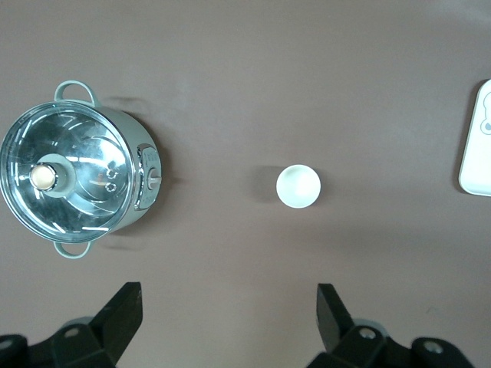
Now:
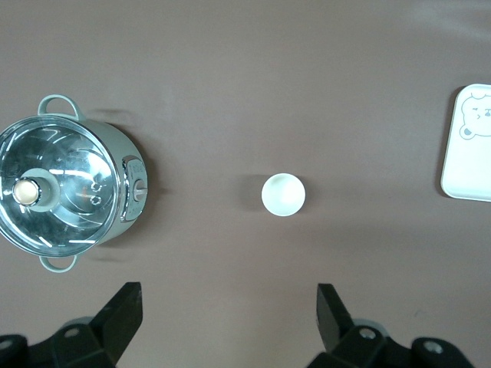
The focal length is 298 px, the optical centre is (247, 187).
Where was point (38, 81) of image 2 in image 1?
[54, 68]
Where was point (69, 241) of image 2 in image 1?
[83, 227]
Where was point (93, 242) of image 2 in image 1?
[107, 230]
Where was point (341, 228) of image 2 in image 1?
[354, 222]
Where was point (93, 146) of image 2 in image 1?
[108, 134]
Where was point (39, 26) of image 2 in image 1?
[56, 12]
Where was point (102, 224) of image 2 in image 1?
[115, 212]
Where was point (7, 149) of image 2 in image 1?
[23, 135]
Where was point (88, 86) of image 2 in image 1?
[103, 73]
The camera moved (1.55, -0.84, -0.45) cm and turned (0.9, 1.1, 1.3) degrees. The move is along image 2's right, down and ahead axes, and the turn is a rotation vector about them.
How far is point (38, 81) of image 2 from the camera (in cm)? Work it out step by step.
Match in image 1: (54, 68)
Lens distortion: small
Without the rotation = (54, 68) rotated by (-0.9, -1.1, -1.3) degrees = (44, 76)
Disparity in x = 44 - 38 = 6 px, too small to triangulate
Depth ≈ 61.3 cm
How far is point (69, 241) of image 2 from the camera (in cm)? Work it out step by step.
Match in image 1: (83, 227)
Lens distortion: small
Without the rotation = (83, 227) rotated by (-0.9, -1.1, -1.3) degrees = (76, 236)
Disparity in x = 76 - 69 = 7 px, too small to triangulate
Depth ≈ 53.3 cm
